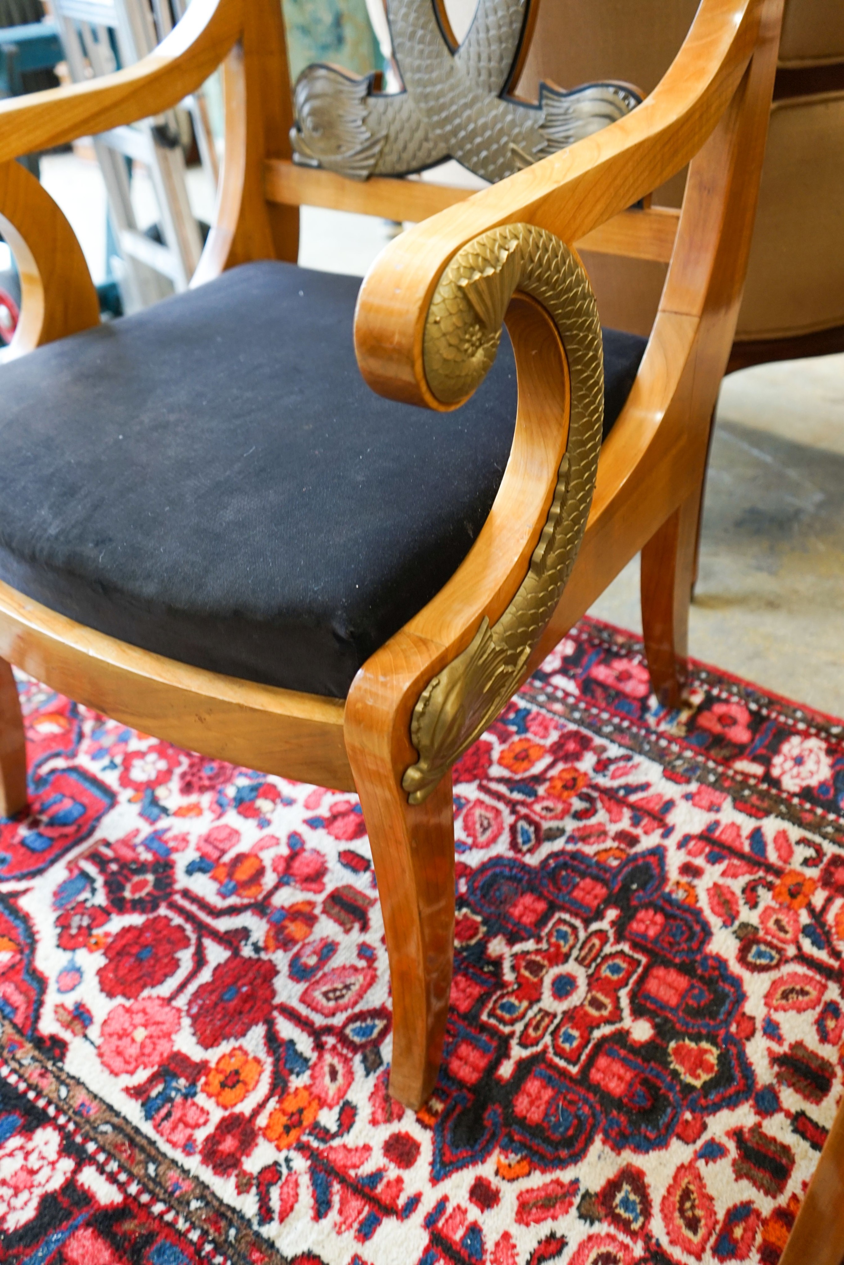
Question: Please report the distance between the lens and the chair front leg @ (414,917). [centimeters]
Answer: 106.5 centimeters

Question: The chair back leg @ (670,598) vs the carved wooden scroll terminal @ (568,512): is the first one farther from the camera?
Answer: Yes

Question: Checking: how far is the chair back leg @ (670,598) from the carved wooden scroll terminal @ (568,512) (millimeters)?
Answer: 509 millimeters

